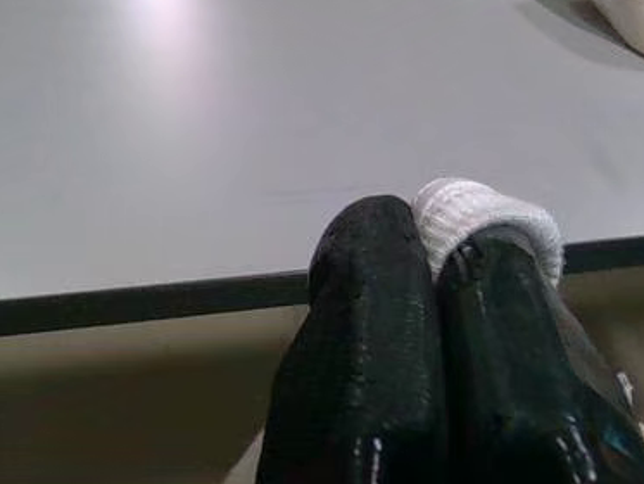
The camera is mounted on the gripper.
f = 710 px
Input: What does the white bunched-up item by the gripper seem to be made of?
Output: It seems to be made of a soft, ribbed knit fabric.
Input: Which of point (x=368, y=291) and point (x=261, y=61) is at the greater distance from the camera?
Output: point (x=261, y=61)
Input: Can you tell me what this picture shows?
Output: Two dark gripper fingers reach over the edge of a pale grey tabletop, with a piece of white ribbed fabric at their tips.
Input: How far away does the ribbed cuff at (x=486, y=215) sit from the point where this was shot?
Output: 83 millimetres
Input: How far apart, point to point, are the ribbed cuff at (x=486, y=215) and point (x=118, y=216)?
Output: 178 millimetres
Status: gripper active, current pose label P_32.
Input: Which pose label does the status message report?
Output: P_32
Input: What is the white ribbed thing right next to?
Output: It is next to the dark gripper fingers, tucked around the tip of the right-hand one.
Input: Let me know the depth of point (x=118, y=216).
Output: 238 millimetres
